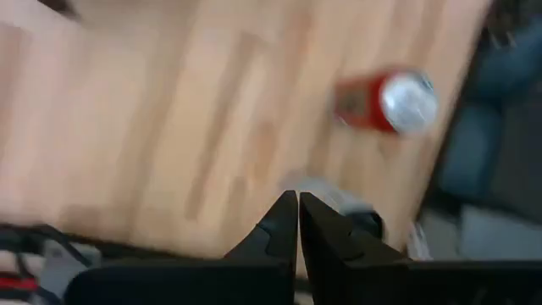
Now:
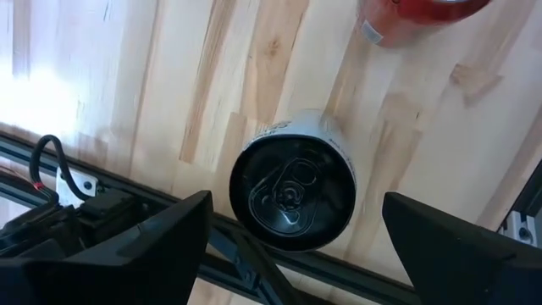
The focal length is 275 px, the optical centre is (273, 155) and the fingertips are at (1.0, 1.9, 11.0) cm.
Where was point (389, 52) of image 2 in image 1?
[341, 129]
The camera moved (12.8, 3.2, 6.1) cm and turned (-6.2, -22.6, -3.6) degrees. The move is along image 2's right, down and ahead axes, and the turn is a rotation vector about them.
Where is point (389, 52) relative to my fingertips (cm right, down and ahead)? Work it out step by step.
In image 1: (341, 129)
Lens distortion: small
Corrected for the turn = (341, 129) rotated by (6.2, 22.6, 3.6) degrees = (482, 99)
Shift in x = 482 - 389 = 93 px
Pixels from centre = 482 - 273 = 209 px
Depth = (focal length × move right - pixels from centre × move ahead) / shift = (275 × 12.8 - 209 × 6.1) / 93 = (3520 - 1274.9) / 93 = 2245.1 / 93 = 24.1 cm
Right of the camera = (x - centre x) × depth / focal length = (389 - 273) × 24.1 / 275 = 10.2 cm
Down from the camera = (y - centre y) × depth / focal length = (52 - 155) × 24.1 / 275 = -9.0 cm
From the fingertips = (right, down, depth) - fingertips = (10.2, -9.0, 24.1) - (1.0, 1.9, 11.0) = (9.2, -10.9, 13.1) cm
Between the fingers? no
